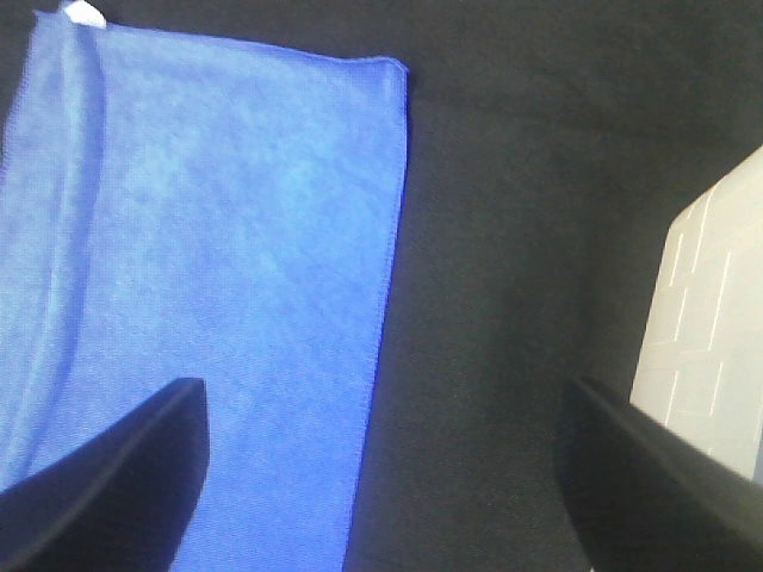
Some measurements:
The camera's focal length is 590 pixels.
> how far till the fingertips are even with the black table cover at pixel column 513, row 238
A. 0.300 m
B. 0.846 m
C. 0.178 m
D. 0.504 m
A
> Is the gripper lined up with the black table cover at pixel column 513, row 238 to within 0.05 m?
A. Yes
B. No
B
